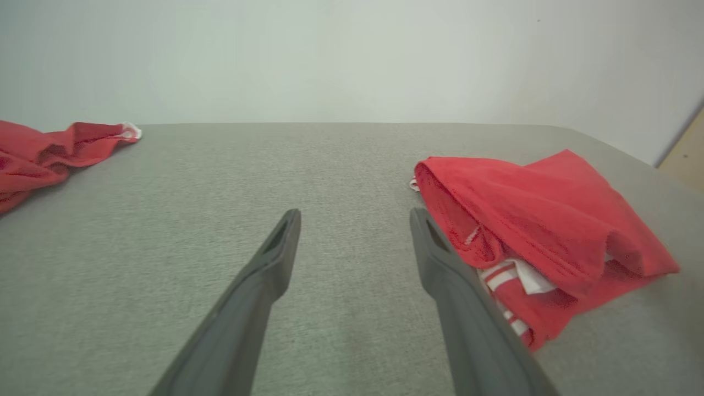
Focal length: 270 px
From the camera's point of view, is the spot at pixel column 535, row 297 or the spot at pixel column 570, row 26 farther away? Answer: spot at pixel column 570, row 26
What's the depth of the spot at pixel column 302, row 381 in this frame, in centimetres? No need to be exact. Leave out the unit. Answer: 15
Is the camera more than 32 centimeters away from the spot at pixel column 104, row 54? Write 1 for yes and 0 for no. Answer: 1
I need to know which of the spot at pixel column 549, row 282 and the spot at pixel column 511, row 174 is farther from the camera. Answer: spot at pixel column 511, row 174
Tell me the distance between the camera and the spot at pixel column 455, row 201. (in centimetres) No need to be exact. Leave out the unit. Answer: 23
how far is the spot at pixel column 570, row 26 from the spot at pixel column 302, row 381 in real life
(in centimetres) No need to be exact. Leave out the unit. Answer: 91
